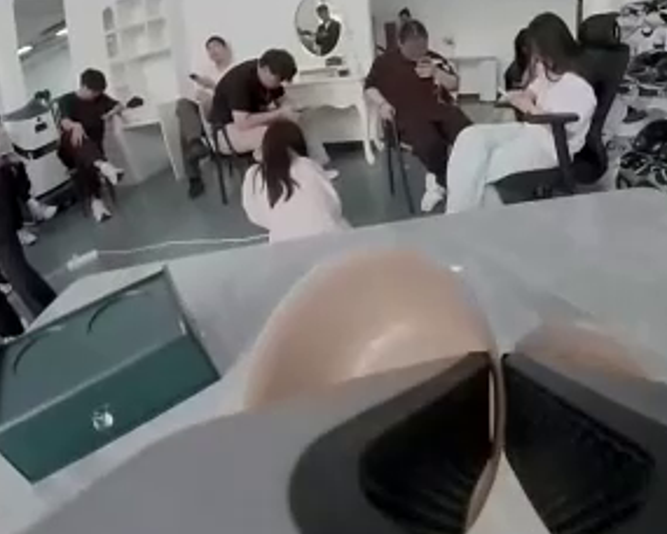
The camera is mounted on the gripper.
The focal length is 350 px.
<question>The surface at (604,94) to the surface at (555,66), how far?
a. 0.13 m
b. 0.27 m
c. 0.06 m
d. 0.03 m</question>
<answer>b</answer>
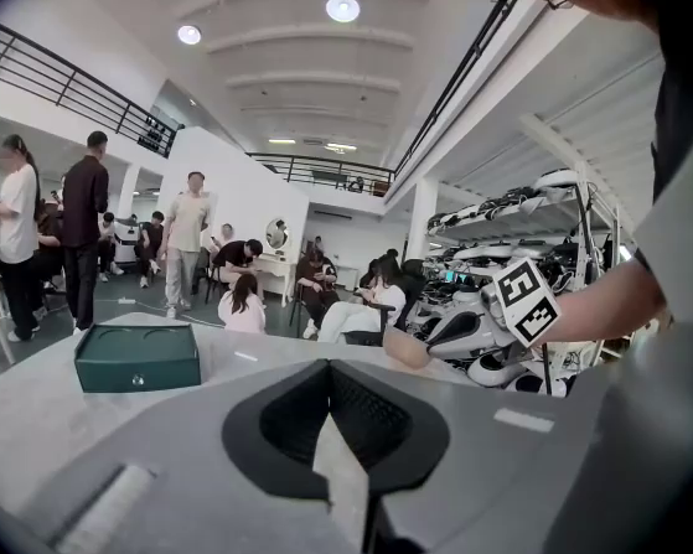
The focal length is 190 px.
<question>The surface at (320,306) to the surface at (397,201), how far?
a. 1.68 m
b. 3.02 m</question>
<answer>b</answer>
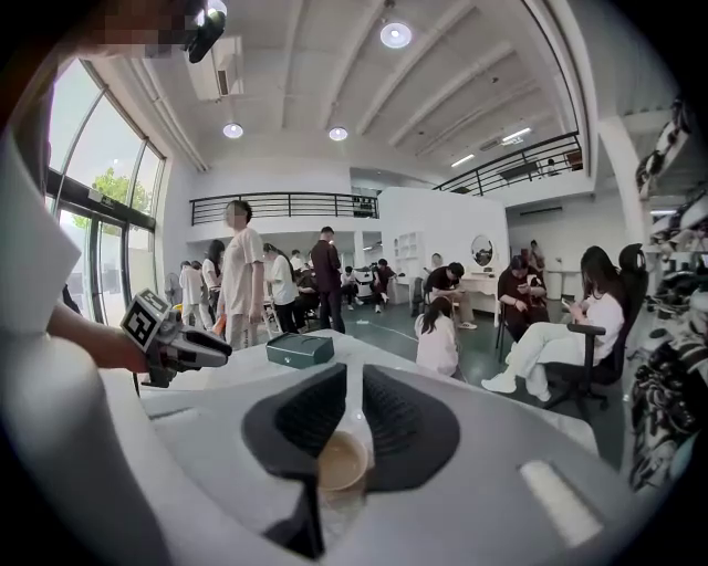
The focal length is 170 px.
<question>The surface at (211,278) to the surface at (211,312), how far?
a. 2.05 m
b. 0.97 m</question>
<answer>a</answer>
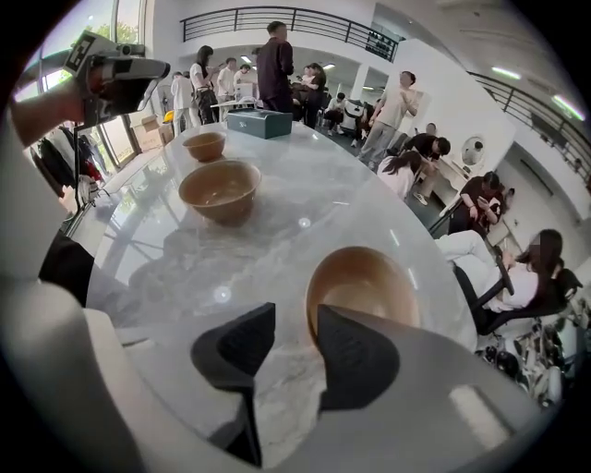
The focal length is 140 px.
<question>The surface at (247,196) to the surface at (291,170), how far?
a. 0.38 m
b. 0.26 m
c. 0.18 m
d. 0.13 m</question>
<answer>c</answer>
